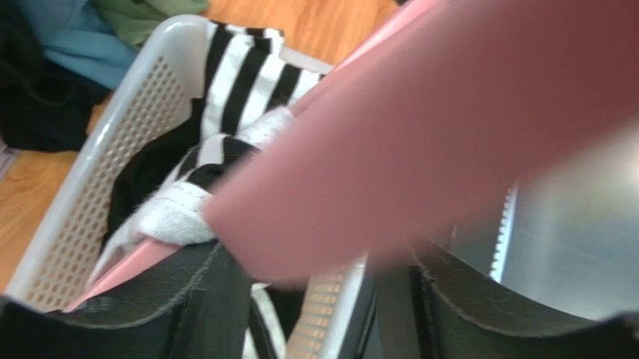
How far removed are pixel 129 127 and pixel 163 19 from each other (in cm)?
13.4

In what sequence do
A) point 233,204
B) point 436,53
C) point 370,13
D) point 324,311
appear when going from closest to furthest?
point 436,53, point 233,204, point 324,311, point 370,13

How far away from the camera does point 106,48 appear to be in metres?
0.499

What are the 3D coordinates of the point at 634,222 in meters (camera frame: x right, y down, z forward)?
(0.405, 0.054, 0.631)

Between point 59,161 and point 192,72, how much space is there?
6.70 inches

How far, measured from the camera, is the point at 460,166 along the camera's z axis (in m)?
0.079

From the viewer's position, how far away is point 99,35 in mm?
497

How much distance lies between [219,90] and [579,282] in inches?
18.73

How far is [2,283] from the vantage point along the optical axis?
1.568 feet

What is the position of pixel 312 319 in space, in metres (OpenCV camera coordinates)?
(-0.007, 0.130, 0.465)

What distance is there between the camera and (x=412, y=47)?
0.072 metres

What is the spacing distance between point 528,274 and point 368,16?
38.1cm

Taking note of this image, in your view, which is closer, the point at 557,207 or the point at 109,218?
the point at 109,218

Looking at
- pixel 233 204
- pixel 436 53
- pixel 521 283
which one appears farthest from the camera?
pixel 521 283

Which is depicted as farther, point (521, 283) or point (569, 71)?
point (521, 283)

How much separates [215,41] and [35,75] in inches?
6.39

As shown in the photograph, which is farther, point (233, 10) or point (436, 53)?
point (233, 10)

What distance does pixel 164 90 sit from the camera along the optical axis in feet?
1.646

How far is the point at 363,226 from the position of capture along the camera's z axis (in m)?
0.091

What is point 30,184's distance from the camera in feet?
1.662

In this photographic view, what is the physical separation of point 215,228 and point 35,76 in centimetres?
38.2

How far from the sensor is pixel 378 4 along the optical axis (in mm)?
653

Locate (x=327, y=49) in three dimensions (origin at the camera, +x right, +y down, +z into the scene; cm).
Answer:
(1.0, -16.7, 61.9)
